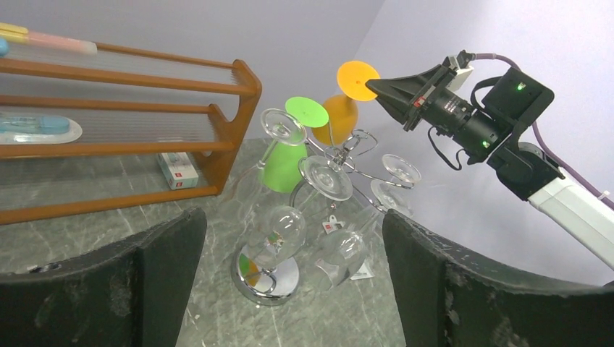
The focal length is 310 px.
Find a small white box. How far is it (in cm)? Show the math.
Pixel: (177, 170)
Edges: (165, 176), (191, 163)
Span in the image = √((191 − 165)² + (176 − 163)²) = 29 px
Actual span ≈ 6.2 cm
Distance from the camera = focal length × actual span / span in the image = 310 × 6.2 / 29 = 66.3 cm
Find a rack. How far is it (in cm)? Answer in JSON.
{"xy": [266, 278], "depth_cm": 61.8}
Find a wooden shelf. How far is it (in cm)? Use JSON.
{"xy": [217, 85], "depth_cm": 53.9}
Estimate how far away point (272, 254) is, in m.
0.45
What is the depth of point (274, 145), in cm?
44.9
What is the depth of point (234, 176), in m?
0.83
